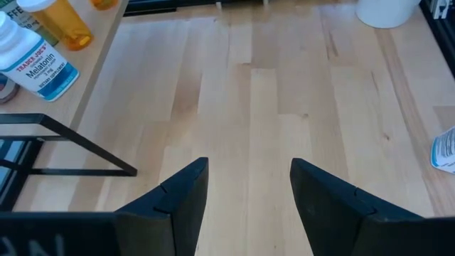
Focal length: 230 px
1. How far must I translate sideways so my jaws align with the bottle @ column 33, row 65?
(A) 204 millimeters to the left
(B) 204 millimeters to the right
(A) 204 millimeters to the left
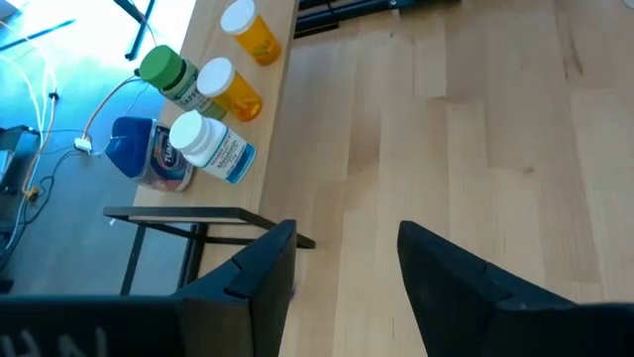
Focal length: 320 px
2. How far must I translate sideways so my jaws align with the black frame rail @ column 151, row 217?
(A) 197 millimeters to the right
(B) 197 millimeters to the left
(B) 197 millimeters to the left
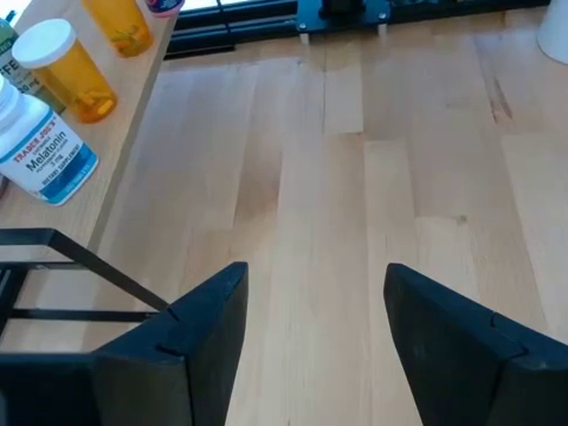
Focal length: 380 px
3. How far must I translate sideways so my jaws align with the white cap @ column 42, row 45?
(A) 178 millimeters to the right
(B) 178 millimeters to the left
(B) 178 millimeters to the left
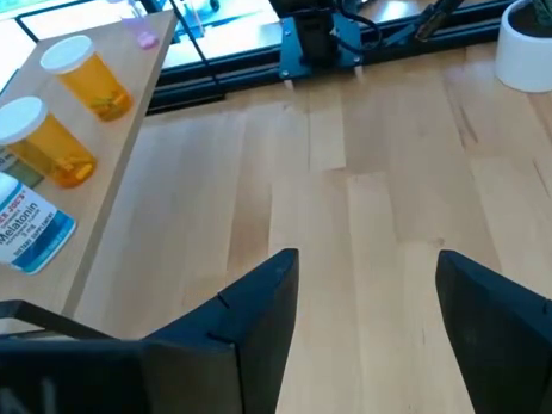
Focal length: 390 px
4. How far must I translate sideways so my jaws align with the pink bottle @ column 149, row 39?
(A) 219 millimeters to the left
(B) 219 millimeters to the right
(A) 219 millimeters to the left
